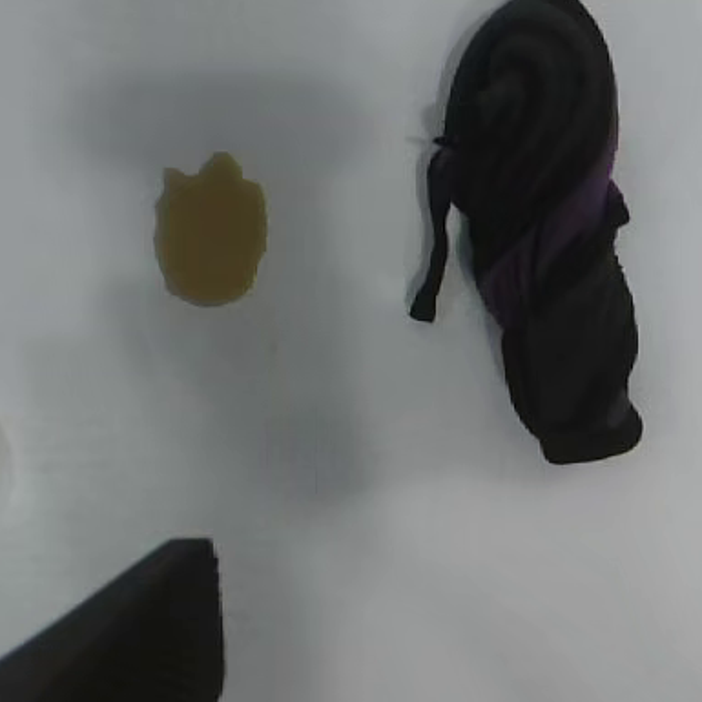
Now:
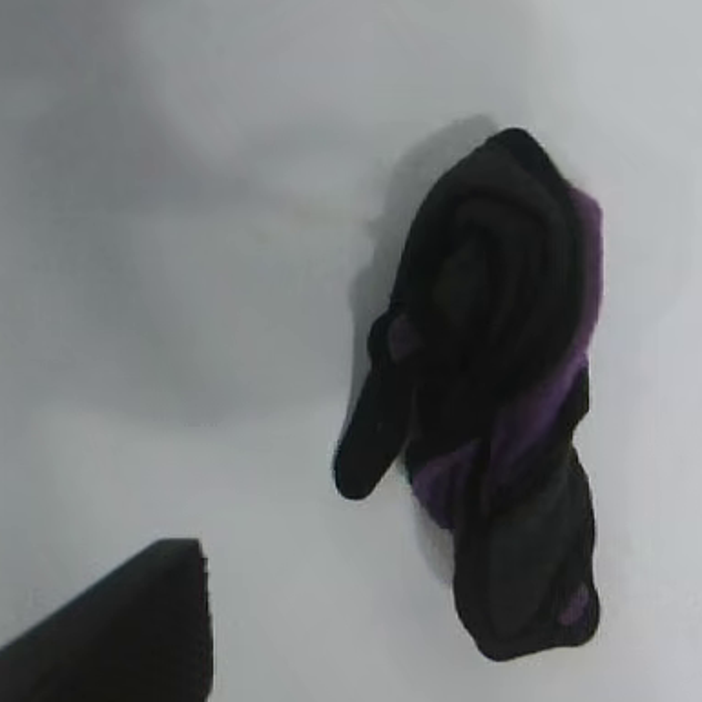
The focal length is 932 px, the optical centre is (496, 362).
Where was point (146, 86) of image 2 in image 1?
[182, 25]
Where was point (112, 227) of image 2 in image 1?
[163, 138]
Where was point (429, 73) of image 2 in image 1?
out of view
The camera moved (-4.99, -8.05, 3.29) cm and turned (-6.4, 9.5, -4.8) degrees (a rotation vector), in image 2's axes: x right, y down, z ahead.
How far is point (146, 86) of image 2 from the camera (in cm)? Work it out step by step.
Match in image 1: (182, 25)
Lens distortion: small
Without the rotation = (182, 25) rotated by (6.4, -9.5, 4.8) degrees = (14, -165)
Disparity in y = -165 - 86 = -251 px
Pixels from centre = -165 - 362 = -527 px
Depth = (focal length * move down - pixels from centre * move ahead) / disparity = (932 * (-8.05) - (-527) * 3.29) / (-251) = (-7502.6 - (-1733.83)) / (-251) = -5768.77 / (-251) = 23.0 cm
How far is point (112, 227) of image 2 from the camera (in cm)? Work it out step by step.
Match in image 1: (163, 138)
Lens distortion: small
Without the rotation = (163, 138) rotated by (6.4, -9.5, 4.8) degrees = (-13, -36)
Disparity in y = -36 - 227 = -263 px
Pixels from centre = -36 - 362 = -398 px
Depth = (focal length * move down - pixels from centre * move ahead) / disparity = (932 * (-8.05) - (-398) * 3.29) / (-263) = (-7502.6 - (-1309.42)) / (-263) = -6193.18 / (-263) = 23.5 cm
